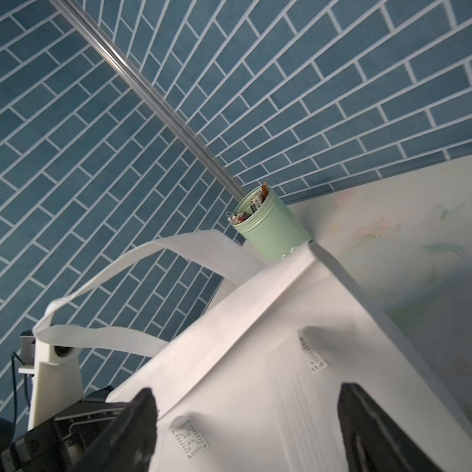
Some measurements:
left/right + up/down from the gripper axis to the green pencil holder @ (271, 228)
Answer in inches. right by 2.1 inches; down by 4.7 inches
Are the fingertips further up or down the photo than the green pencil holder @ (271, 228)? down
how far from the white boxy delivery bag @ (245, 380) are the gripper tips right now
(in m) 0.097 meters
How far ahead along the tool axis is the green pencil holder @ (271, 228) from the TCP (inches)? 16.5 inches
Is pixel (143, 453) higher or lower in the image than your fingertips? lower
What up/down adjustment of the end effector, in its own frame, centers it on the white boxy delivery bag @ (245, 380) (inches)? down by 2.9 inches
